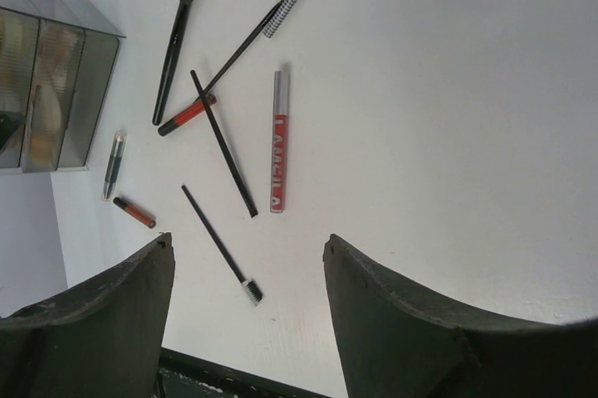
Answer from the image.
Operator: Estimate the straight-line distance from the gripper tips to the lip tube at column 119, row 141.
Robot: 44.9 cm.
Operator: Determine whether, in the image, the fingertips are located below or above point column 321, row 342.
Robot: Above.
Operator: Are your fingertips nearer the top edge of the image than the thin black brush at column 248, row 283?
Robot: Yes.
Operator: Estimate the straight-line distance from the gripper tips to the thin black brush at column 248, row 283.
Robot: 25.3 cm.
